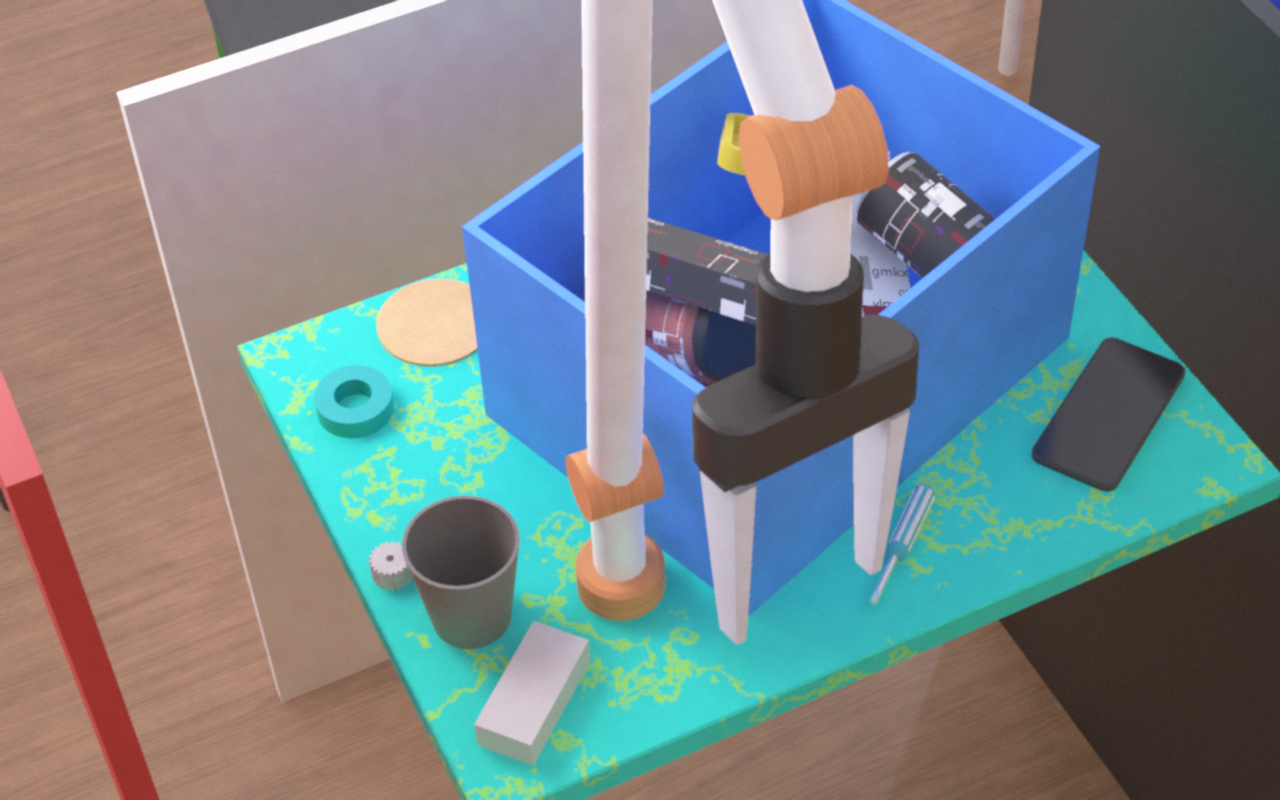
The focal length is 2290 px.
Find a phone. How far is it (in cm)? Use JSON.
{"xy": [1108, 414], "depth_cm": 188.1}
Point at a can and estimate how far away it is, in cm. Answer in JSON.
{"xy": [920, 214], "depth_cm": 181.8}
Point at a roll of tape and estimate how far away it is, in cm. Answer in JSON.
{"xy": [358, 416], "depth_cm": 189.1}
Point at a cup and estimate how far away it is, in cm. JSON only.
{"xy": [462, 558], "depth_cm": 177.3}
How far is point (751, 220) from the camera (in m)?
2.049
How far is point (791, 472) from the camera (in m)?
1.688
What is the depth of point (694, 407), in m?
1.198
